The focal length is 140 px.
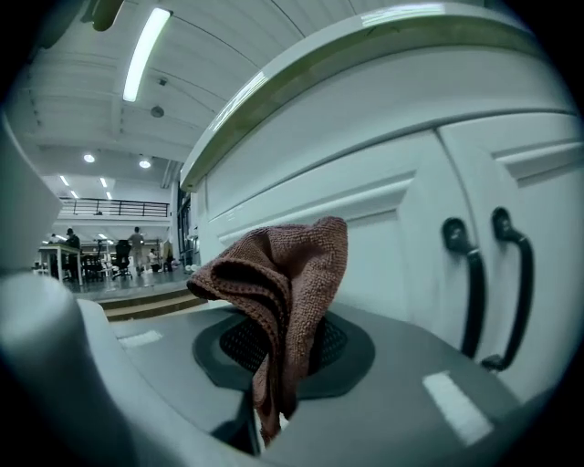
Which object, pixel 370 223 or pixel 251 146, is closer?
pixel 370 223

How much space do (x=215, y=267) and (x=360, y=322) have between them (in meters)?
0.090

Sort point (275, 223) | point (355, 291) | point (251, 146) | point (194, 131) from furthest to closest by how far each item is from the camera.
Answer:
point (194, 131)
point (251, 146)
point (275, 223)
point (355, 291)

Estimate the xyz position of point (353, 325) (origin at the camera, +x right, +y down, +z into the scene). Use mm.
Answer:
(34, 52, 62)

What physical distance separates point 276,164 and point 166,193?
25.616 feet

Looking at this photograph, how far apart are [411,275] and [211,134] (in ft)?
0.874

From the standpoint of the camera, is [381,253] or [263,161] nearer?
[381,253]

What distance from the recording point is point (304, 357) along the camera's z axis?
0.221ft

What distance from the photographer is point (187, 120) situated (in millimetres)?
1668

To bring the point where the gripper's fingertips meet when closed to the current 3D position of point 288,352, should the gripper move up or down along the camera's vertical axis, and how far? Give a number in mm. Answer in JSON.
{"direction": "down", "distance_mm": 25}

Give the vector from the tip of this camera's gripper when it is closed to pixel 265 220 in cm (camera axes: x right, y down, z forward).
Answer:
(-2.0, -6.2, 3.2)

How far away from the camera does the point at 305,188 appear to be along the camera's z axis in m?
0.113

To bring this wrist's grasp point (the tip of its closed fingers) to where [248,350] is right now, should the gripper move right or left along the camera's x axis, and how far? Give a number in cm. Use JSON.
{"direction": "left", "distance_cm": 2.0}

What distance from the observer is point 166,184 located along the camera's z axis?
486.2 cm

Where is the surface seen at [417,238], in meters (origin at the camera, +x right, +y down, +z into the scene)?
(0.081, 0.006, 0.070)

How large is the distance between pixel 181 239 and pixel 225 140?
5.683 metres

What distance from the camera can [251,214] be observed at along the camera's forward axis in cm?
14.9

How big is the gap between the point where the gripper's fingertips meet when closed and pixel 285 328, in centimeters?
3.1

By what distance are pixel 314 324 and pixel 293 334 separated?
1.4cm

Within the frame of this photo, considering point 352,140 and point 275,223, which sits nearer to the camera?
point 352,140

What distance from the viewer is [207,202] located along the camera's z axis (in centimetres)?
21.6

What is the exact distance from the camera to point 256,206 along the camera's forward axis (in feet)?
0.473

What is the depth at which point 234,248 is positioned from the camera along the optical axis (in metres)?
0.097

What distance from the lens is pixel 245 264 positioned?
7.9 centimetres

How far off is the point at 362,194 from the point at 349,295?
0.076m

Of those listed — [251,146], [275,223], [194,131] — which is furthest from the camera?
[194,131]

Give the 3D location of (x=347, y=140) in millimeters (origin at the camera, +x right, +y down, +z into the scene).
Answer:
(43, -69, 91)
